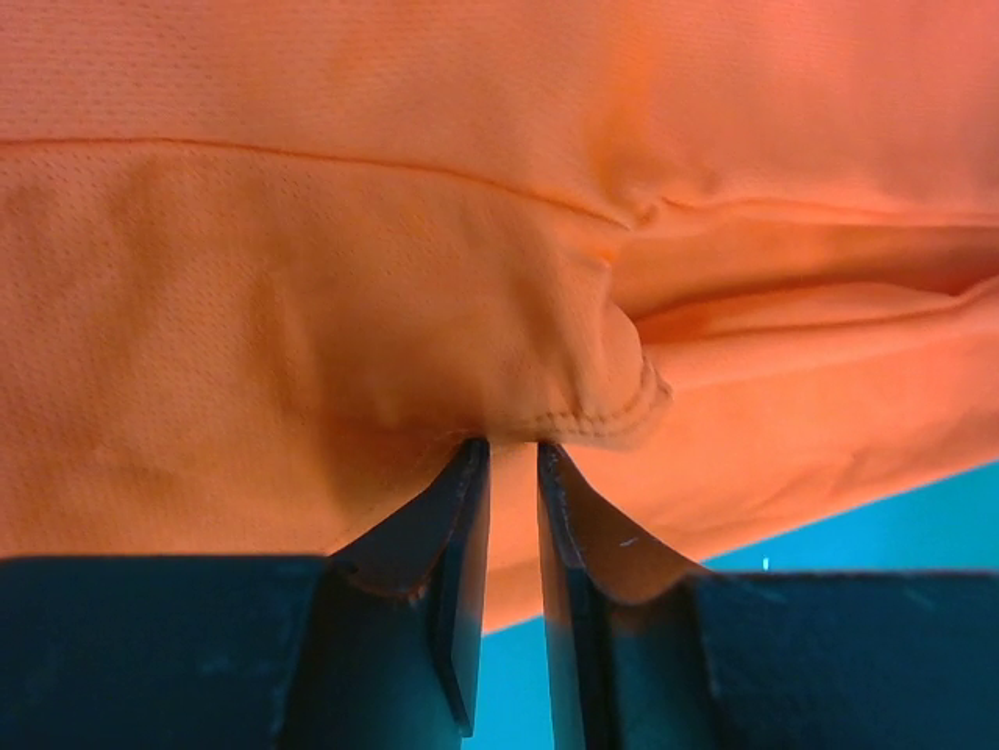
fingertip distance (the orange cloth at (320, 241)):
0.07 m
